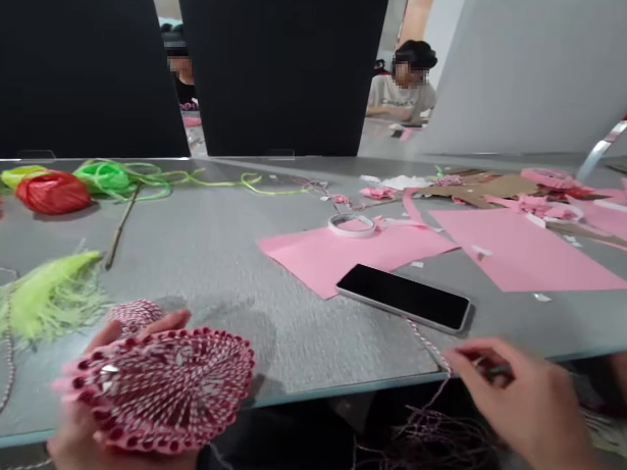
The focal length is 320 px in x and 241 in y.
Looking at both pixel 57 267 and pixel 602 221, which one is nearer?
pixel 57 267

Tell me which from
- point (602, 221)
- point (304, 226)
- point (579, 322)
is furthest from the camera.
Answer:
point (602, 221)

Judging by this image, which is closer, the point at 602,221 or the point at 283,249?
the point at 283,249

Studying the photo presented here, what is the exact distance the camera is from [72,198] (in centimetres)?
62.1

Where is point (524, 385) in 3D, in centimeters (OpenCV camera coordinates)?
(17.0, 16.1, 25.2)

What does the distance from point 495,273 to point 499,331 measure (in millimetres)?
151

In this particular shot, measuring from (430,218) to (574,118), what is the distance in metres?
1.282

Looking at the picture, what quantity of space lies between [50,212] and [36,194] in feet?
0.161

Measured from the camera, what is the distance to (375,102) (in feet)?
6.536

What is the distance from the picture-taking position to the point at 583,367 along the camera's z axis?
3.842 feet

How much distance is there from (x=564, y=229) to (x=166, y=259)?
0.772 m

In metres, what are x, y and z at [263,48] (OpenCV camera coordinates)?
(-0.118, -0.590, 0.778)

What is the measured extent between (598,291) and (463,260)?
0.651 ft

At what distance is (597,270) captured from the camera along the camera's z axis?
52.8 cm

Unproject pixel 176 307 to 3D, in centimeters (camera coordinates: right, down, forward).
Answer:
(-17.0, 12.0, 40.1)

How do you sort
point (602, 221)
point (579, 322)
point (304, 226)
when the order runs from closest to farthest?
point (579, 322), point (304, 226), point (602, 221)

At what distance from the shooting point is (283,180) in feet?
2.714

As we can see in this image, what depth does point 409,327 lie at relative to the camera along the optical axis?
38.4 centimetres

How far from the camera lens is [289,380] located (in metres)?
0.313

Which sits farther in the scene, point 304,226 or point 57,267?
point 304,226

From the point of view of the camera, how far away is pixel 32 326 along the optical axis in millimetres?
358

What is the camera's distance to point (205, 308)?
402 mm

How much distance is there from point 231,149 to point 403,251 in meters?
0.713
